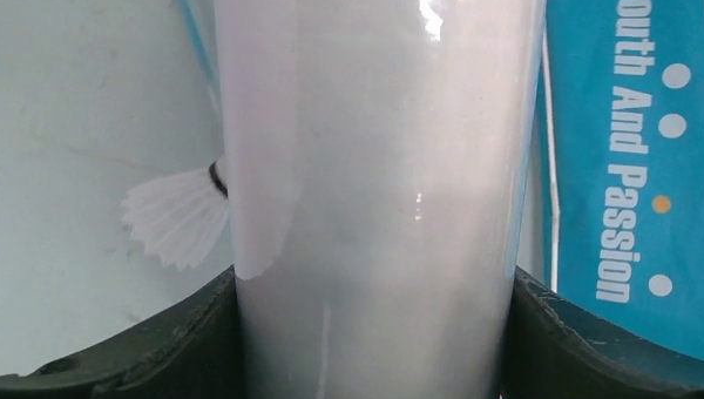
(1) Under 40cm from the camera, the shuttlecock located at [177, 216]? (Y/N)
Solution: Y
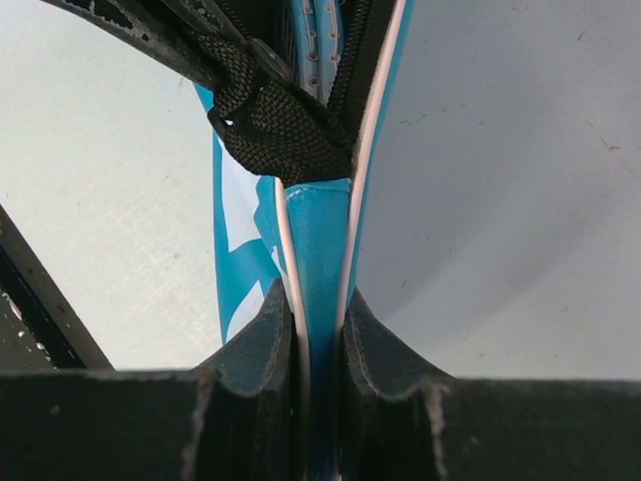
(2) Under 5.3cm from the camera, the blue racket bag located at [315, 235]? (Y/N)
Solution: N
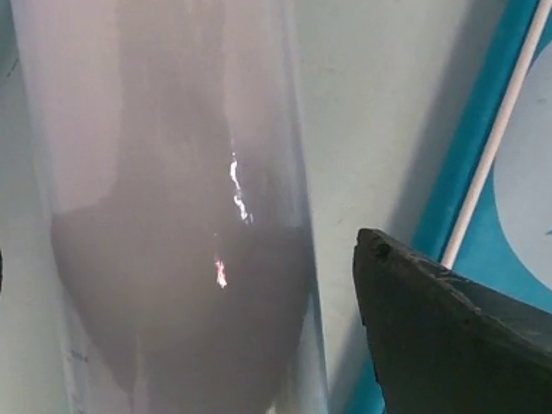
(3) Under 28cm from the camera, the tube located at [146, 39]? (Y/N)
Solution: Y
